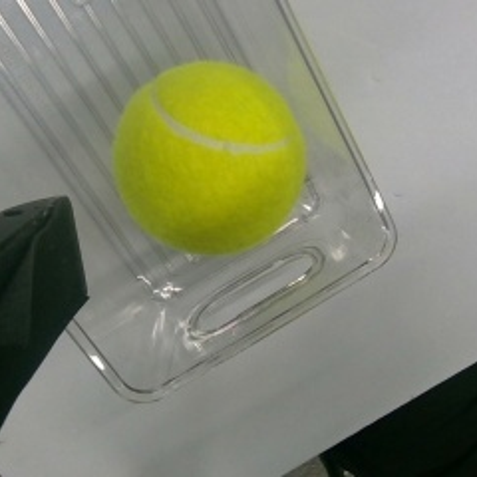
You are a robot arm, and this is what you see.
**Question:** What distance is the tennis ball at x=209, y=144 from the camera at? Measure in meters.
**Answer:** 0.123 meters.

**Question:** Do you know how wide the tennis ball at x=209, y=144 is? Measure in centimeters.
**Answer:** 6.0 centimeters.

